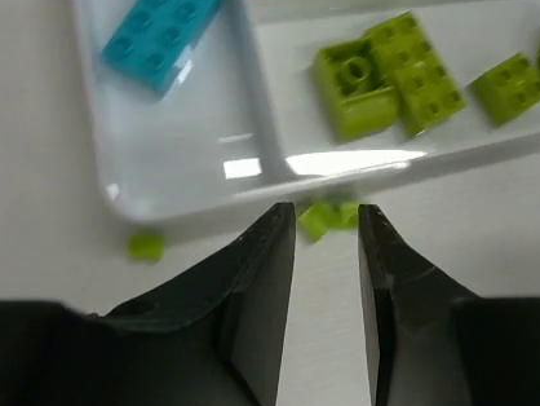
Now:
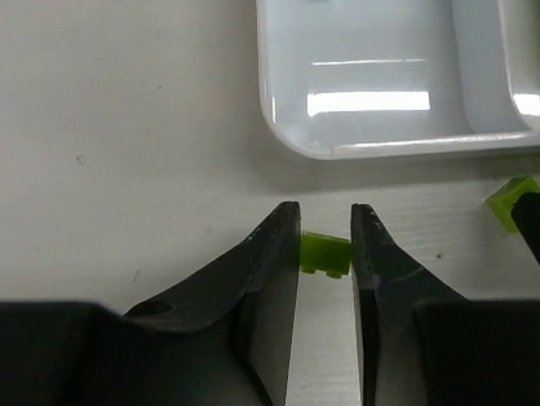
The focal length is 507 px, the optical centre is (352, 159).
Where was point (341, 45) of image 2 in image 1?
[171, 135]
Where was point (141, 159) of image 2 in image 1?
[16, 243]
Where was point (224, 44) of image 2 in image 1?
[77, 146]
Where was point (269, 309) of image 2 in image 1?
on the gripper
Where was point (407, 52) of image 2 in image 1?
[223, 133]
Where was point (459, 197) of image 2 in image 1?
hidden
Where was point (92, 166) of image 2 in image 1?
out of view
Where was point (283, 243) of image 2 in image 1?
on the gripper
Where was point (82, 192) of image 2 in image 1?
out of view
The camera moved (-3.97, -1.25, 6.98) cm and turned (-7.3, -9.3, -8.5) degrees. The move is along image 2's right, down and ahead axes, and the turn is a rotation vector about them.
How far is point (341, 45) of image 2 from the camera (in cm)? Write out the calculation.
Same point in image 1: (171, 135)
Lens distortion: small
With the camera's turn undone = (171, 135) rotated by (7.3, 9.3, 8.5) degrees = (267, 52)
Shift in x = 267 − 341 = -74 px
Pixels from centre = 267 − 352 = -85 px
Depth = (focal length × move right − pixels from centre × move ahead) ÷ shift = (507 × (-3.97) − (-85) × 6.98) ÷ (-74) = (-2012.79 − (-593.3)) ÷ (-74) = -1419.49 ÷ (-74) = 19.2 cm
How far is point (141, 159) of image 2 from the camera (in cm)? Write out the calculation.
Same point in image 1: (16, 243)
Lens distortion: small
With the camera's turn undone = (16, 243) rotated by (7.3, 9.3, 8.5) degrees = (122, 133)
Shift in y = 133 − 159 = -26 px
Pixels from centre = 133 − 159 = -26 px
Depth = (focal length × move down − pixels from centre × move ahead) ÷ shift = (507 × (-1.25) − (-26) × 6.98) ÷ (-26) = (-633.75 − (-181.48)) ÷ (-26) = -452.27 ÷ (-26) = 17.4 cm
